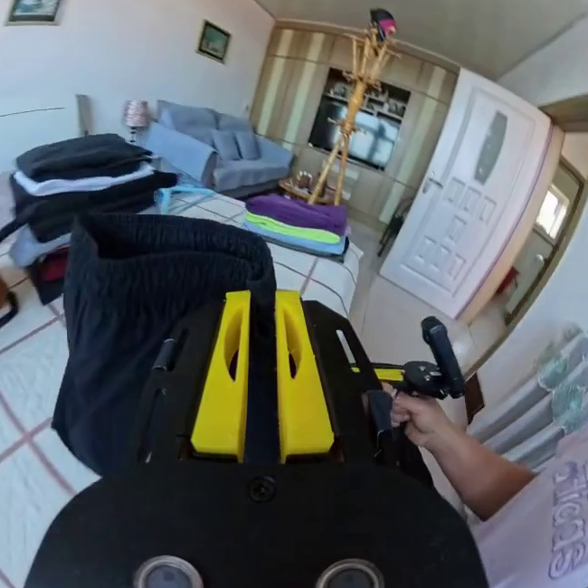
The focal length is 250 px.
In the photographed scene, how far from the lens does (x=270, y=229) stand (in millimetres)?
1087

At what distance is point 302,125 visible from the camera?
4102 mm

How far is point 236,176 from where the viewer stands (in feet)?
9.37

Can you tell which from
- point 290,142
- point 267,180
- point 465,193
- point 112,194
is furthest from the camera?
point 290,142

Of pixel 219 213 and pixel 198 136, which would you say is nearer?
pixel 219 213

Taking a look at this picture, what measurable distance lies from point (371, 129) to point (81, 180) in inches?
189.82

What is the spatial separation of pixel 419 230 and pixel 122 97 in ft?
11.84

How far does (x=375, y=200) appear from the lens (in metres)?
4.36

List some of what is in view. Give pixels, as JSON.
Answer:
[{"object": "pants", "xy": [157, 305]}]

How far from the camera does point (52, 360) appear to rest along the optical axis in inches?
14.08

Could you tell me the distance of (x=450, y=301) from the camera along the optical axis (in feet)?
9.30

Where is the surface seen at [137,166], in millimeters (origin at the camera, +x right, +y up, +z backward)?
(-396, 339, -531)

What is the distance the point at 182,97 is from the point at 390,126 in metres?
3.42

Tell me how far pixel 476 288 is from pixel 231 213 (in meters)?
2.83

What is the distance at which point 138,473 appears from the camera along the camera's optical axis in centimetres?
4.3

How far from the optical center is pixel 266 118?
4.20m

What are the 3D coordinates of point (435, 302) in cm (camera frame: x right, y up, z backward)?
(176.7, -10.1, -293.2)

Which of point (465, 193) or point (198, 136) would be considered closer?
point (465, 193)
